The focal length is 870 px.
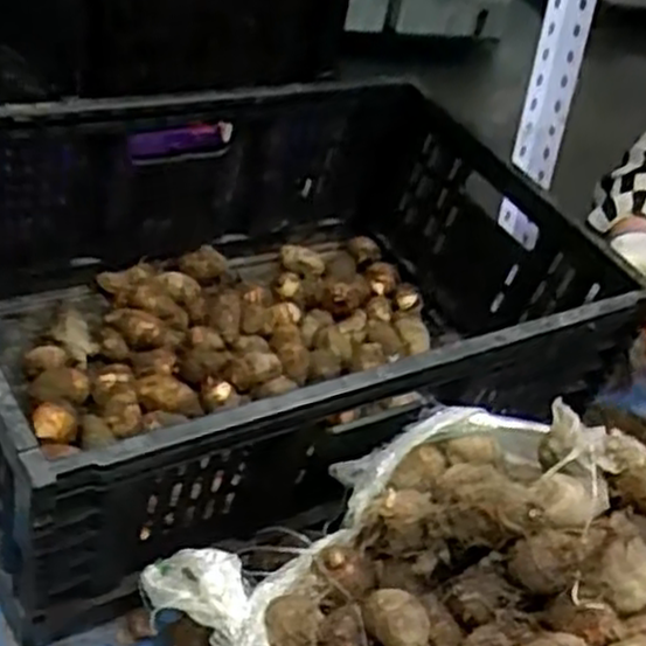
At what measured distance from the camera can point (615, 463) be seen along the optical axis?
574mm

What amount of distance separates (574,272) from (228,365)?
0.35m

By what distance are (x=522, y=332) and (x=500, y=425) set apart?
0.12 metres

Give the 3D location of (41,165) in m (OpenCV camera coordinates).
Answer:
(-0.274, -0.151, 0.848)

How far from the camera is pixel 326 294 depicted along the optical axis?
986 millimetres

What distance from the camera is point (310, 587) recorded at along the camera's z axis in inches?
21.05

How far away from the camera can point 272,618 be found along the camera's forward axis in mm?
530

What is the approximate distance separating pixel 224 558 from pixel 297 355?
1.153ft

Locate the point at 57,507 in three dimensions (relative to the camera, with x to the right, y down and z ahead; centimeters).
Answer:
(-16.9, 11.7, 53.1)

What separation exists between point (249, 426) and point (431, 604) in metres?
0.17

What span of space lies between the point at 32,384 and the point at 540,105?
0.58 meters

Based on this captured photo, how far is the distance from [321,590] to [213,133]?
68.5 cm

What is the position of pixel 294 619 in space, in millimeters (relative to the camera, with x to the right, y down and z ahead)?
(-17, 184, 523)

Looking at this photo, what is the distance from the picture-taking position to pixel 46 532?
53.5 centimetres

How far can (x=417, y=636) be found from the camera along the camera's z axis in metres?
0.48

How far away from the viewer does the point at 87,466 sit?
51.4 cm

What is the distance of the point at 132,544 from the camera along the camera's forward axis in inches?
25.51

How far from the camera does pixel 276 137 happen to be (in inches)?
37.47
